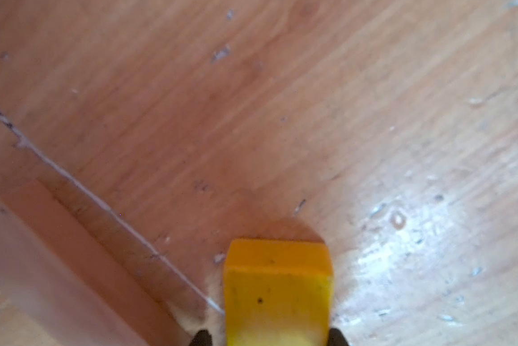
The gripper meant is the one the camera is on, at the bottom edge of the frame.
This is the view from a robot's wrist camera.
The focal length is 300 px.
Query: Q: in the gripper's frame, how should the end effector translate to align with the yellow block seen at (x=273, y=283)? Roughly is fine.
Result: Right 0.00 metres, up 0.03 metres
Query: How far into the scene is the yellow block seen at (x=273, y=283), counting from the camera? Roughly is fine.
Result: 0.08 metres
